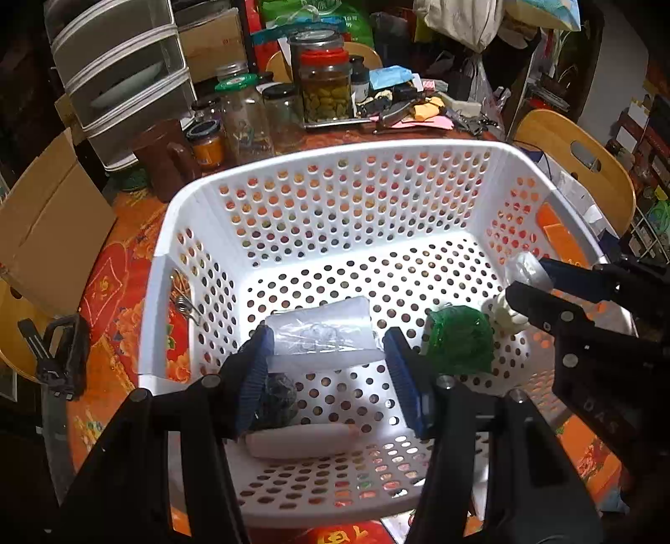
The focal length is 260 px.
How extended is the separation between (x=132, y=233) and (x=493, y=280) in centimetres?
50.9

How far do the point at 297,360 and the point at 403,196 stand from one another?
0.17 metres

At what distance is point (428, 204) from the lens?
0.753 ft

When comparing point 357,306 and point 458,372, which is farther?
point 458,372

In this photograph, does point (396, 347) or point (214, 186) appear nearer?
point (396, 347)

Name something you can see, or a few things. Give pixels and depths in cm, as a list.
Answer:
- white basket (176, 234): 14.9 cm

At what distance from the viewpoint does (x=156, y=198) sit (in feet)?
1.22

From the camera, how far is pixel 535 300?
10.3 centimetres

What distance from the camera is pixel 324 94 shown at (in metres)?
0.38

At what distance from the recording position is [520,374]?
182mm

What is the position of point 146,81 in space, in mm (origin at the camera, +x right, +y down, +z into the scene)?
(-307, -314, 269)

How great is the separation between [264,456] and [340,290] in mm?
162

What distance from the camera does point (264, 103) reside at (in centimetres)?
31.0

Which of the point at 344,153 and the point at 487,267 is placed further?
the point at 487,267

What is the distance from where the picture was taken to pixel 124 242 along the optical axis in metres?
0.32

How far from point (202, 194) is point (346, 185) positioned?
11.2cm

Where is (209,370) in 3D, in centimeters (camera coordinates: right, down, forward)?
(-8.1, 7.2, 15.4)

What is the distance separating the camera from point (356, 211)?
22.1cm
